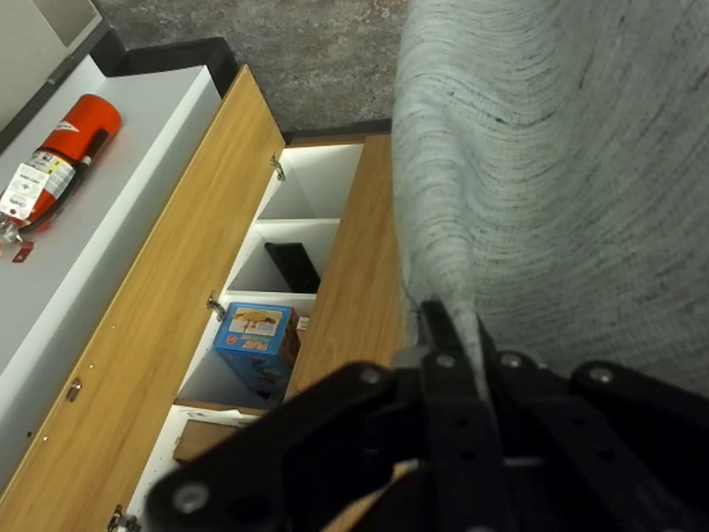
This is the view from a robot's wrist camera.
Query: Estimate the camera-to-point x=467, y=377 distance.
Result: 12.1 centimeters from the camera.
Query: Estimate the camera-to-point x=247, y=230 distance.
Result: 148.6 centimeters from the camera.
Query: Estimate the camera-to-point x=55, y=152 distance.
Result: 115.2 centimeters from the camera.
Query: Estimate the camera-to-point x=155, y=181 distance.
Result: 121.9 centimeters from the camera.
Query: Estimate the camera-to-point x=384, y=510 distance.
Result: 8.7 centimeters from the camera.
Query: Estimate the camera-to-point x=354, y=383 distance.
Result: 11.6 centimeters from the camera.
